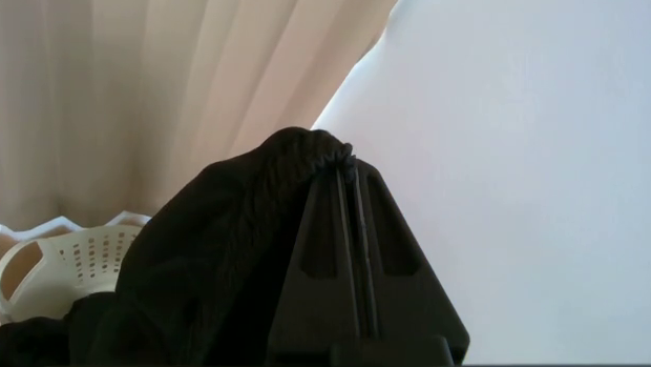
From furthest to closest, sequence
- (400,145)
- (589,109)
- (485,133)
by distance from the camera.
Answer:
(400,145), (485,133), (589,109)

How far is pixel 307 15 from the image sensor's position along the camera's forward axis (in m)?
0.76

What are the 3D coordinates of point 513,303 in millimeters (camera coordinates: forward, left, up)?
(605, -336, -213)

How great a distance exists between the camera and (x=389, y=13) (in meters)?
0.80

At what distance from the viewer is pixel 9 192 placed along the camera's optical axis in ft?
2.96

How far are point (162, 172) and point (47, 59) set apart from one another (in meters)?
0.45

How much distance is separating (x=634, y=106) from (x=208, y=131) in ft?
2.98

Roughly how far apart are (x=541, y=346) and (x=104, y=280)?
1.13 m

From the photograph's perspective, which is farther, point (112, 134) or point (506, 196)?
point (112, 134)

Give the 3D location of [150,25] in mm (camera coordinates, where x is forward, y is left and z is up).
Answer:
(659, 341, 309)

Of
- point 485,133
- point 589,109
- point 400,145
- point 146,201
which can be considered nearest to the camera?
point 589,109

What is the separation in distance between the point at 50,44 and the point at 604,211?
1003 millimetres

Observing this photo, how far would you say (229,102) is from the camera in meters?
0.90

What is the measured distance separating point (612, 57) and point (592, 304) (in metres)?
0.37

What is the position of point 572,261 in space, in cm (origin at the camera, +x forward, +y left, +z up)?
(54.2, -39.5, -12.4)

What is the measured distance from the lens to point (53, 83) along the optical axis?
2.330 ft

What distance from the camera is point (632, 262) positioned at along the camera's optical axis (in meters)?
0.49

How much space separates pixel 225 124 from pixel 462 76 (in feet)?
2.05

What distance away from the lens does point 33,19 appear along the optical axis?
1.948 ft

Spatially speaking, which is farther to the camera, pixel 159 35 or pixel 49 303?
pixel 49 303

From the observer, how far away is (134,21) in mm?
640

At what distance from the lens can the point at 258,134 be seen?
104.5cm
